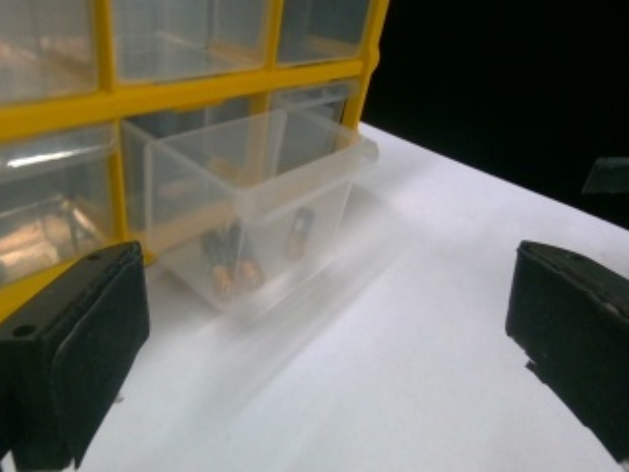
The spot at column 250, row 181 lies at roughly 309mm from the camera.
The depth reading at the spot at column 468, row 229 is 414mm.
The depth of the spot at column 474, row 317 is 313mm.
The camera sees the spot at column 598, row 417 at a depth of 74mm.
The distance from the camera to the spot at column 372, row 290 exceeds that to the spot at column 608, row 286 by 239mm.
